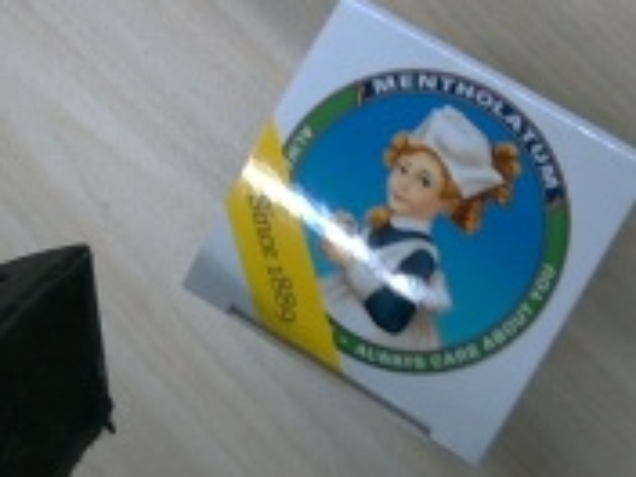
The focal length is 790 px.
Can you tell if the surface at (204, 218) is closer to the camera than the surface at (63, 280)? Yes or no? no
What's the range from the camera to the surface at (229, 74)? 17.0 cm
How far are the surface at (240, 157) and the surface at (626, 330) from each other? 8.8 cm
Checking: how far is the surface at (240, 157) from my camera right now? 17.0 cm
